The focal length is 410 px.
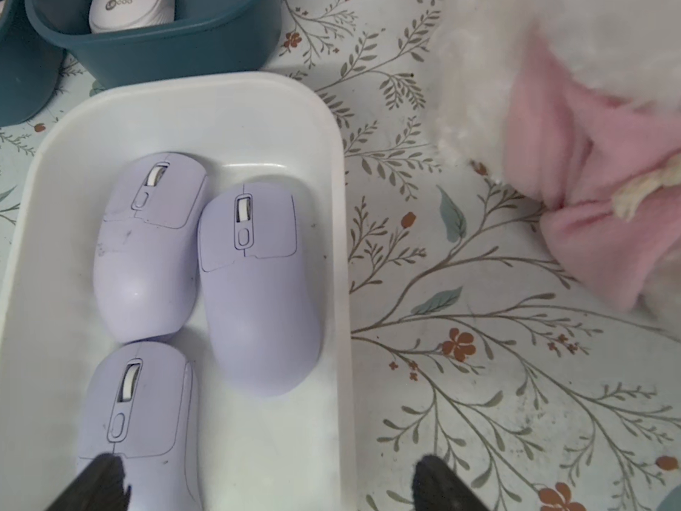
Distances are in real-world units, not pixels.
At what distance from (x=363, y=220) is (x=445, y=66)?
0.280 feet

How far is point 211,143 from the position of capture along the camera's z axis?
0.244 meters

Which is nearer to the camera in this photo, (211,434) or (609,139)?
(609,139)

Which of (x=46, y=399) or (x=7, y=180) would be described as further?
(x=7, y=180)

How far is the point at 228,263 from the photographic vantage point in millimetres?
206

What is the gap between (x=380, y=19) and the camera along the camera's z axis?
11.37 inches

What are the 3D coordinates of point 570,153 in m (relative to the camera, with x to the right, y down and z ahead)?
(0.083, -0.035, 0.169)

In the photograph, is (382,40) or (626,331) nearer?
(626,331)

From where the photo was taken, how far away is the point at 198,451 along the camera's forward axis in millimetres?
211

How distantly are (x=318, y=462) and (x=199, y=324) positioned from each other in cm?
9.6

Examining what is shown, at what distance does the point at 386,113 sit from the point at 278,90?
0.083m

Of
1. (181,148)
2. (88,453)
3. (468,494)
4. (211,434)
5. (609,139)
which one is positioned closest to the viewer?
(468,494)

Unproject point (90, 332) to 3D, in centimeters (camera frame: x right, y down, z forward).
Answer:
(-15.5, 4.5, 22.8)

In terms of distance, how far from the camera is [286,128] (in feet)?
0.766

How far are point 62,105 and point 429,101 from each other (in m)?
0.267

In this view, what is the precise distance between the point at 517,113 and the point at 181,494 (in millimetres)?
213

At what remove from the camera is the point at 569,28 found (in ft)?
0.398

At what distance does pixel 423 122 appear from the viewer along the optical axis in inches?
10.43

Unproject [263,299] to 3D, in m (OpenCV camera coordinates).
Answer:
(-0.040, 0.020, 0.199)

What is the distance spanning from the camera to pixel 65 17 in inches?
9.71

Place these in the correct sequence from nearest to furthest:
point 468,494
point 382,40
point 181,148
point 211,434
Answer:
point 468,494
point 211,434
point 181,148
point 382,40

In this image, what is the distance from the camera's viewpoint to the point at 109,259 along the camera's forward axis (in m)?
0.202

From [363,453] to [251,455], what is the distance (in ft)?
0.192
